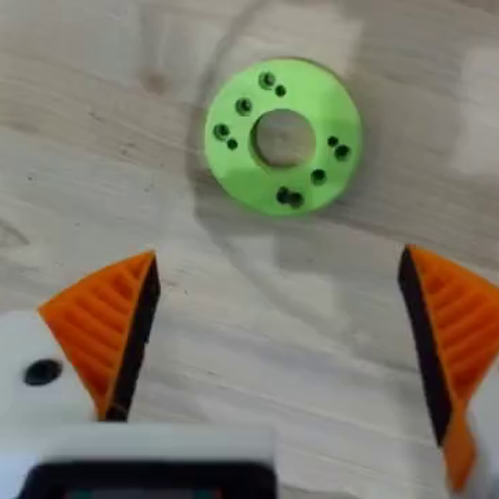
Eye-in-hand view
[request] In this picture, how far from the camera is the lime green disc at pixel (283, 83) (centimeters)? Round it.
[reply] approx. 27 centimeters
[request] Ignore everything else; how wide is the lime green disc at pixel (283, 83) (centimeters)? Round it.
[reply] approx. 9 centimeters
